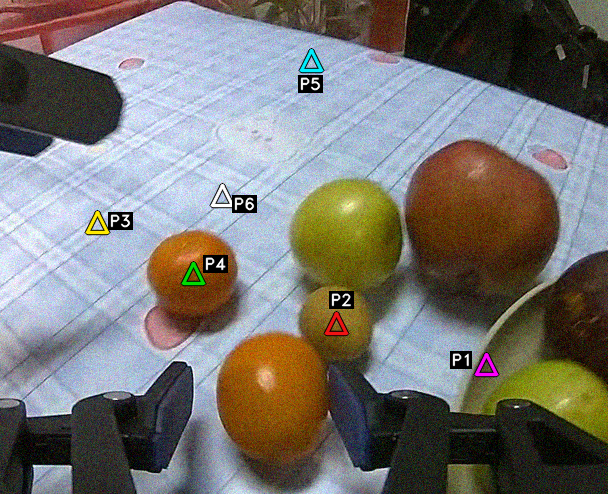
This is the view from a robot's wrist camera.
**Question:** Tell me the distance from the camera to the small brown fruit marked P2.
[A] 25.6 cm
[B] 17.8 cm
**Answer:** [B] 17.8 cm

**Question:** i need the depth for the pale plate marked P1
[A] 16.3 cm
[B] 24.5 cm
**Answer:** [A] 16.3 cm

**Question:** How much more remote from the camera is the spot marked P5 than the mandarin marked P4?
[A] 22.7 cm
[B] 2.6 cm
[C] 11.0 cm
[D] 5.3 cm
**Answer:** [A] 22.7 cm

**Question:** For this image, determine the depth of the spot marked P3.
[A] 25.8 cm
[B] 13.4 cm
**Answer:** [A] 25.8 cm

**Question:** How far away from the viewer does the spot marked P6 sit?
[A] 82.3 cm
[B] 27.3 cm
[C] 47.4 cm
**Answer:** [B] 27.3 cm

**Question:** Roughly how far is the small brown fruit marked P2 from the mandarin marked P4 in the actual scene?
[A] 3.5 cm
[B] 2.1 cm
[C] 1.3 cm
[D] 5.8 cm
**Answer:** [D] 5.8 cm

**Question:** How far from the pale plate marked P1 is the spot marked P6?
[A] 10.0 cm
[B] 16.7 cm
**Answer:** [B] 16.7 cm

